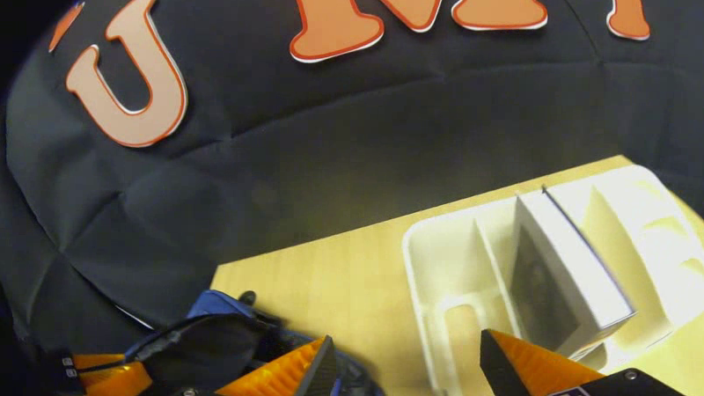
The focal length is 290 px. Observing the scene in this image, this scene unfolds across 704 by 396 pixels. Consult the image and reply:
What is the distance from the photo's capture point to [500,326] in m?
0.30

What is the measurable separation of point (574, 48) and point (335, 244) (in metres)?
0.61

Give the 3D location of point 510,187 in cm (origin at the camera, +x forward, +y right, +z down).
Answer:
(52.7, 33.3, -3.2)

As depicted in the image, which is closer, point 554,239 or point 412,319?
point 554,239

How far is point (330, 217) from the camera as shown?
561 millimetres

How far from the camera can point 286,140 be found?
0.42 metres

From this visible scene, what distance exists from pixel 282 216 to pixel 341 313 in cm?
24.1

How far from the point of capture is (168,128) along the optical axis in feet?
1.23

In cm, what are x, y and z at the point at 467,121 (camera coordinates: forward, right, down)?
(40.4, 17.8, -14.2)

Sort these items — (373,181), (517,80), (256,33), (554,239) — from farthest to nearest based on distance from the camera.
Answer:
(373,181)
(517,80)
(256,33)
(554,239)

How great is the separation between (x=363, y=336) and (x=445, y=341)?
5.06 inches

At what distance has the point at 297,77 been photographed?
33.8cm

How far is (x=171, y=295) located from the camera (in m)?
0.53

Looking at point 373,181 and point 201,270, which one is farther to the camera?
point 201,270

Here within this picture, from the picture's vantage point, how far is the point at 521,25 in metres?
0.27

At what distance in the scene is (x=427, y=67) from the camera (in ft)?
1.09

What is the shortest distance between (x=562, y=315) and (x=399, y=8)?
0.40 metres

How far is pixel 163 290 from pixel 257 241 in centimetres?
28.5

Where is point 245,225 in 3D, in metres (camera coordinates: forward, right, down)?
(0.543, -0.218, 0.059)

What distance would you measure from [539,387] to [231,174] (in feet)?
1.63

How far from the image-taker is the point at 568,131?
1.361ft

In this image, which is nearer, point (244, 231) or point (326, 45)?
point (326, 45)

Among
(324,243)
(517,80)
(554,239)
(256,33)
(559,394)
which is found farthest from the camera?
(324,243)
